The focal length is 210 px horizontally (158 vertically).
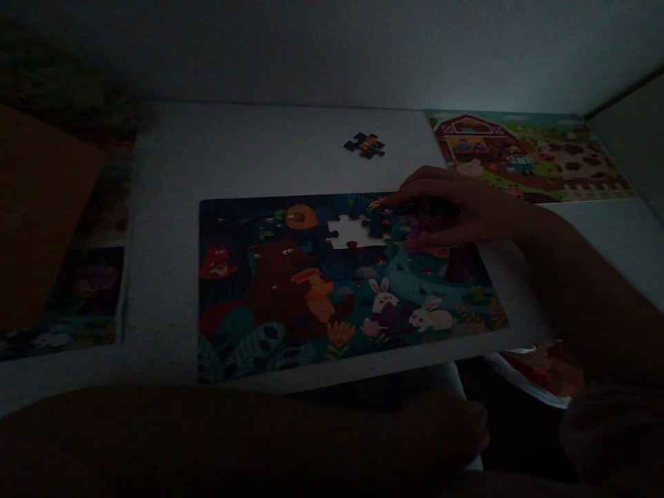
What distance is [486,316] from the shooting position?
22.6 centimetres

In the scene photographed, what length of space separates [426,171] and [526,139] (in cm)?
26.4

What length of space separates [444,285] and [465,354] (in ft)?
0.297

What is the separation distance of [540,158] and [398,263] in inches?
13.17

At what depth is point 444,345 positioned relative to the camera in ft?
0.703

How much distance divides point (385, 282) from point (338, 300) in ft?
0.183

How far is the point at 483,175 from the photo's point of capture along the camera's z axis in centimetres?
29.0

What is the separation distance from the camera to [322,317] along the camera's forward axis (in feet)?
0.697

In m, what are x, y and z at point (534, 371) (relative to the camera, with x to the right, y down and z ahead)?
(0.643, 0.511, 0.643)

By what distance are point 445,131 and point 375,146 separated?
123mm

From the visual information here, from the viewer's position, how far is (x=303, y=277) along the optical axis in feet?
0.734

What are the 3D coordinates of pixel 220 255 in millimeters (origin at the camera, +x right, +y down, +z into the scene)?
(-111, 9, 223)

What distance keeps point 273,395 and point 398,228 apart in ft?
0.803

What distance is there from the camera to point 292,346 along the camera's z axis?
20.3 centimetres

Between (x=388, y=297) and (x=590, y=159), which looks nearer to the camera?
(x=388, y=297)

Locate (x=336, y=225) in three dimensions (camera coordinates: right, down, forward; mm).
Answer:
(5, -37, 246)

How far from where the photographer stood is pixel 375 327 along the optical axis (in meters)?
0.213

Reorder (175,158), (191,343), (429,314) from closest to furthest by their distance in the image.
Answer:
(191,343)
(429,314)
(175,158)

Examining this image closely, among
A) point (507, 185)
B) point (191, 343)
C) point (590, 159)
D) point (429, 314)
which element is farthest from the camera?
point (590, 159)

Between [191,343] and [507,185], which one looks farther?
[507,185]

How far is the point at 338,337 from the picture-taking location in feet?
0.684

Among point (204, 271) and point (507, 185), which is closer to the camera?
point (204, 271)

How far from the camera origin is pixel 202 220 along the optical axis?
0.769 ft
